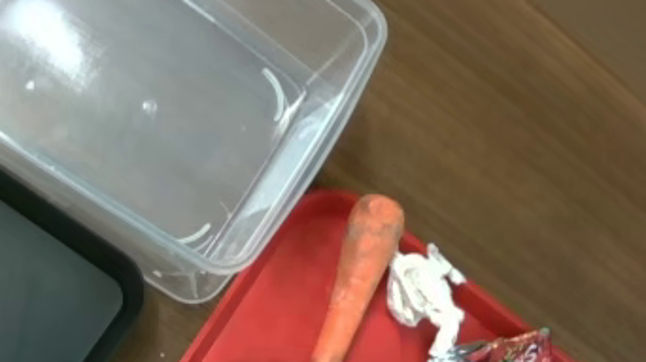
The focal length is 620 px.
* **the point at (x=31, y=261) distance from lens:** 35.1 cm
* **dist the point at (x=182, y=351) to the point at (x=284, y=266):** 8.7 cm
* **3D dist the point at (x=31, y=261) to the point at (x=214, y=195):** 12.0 cm
